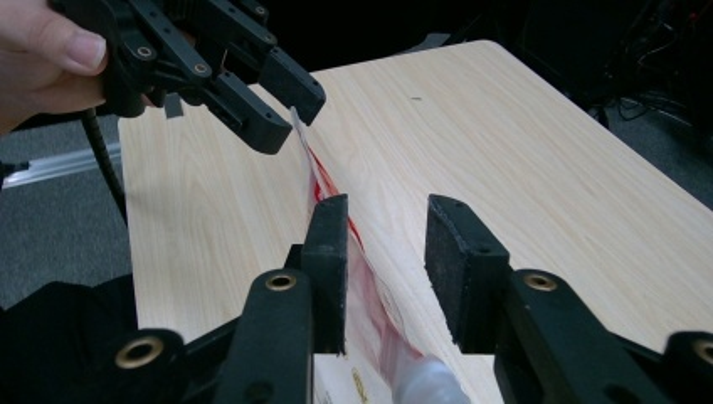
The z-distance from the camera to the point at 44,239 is 101.2cm.
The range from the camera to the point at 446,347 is 30.5cm.
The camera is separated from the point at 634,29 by 132.1cm.
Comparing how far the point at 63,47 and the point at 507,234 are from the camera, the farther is the point at 507,234.
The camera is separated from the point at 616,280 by 35.4cm.
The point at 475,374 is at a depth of 29.4cm.
